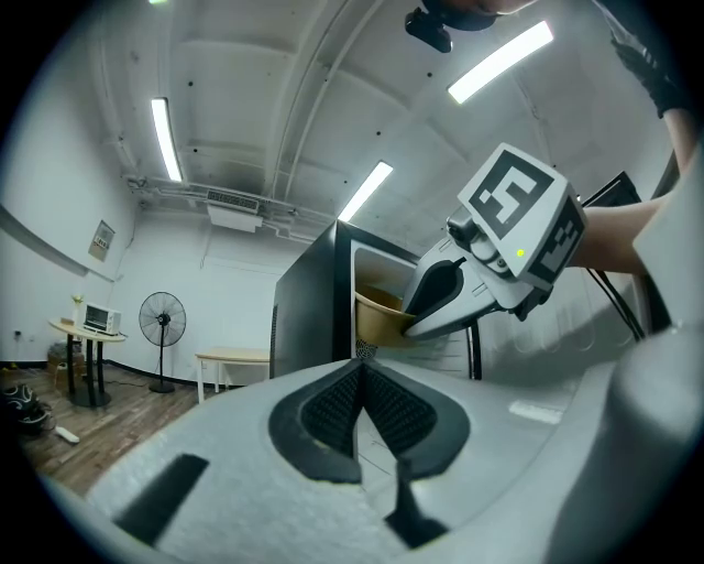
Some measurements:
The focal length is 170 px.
### Tell me the distance from the viewpoint to pixel column 420, row 195.
3.00 m

### How far does the camera sit from the container at column 378, row 313?
0.18 m

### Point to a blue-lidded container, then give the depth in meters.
blue-lidded container not visible

